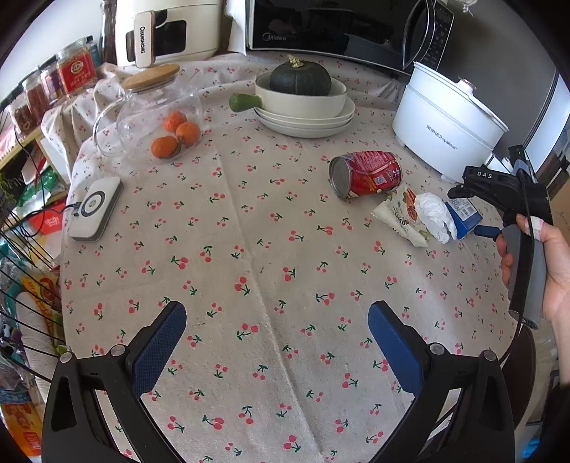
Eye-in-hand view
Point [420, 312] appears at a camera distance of 185 millimetres.
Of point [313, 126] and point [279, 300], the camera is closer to point [279, 300].
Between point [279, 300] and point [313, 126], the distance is 240 millimetres.
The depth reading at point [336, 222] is 235 millimetres.
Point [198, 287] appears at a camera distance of 184 millimetres.
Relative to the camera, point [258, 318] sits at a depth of 176 millimetres.
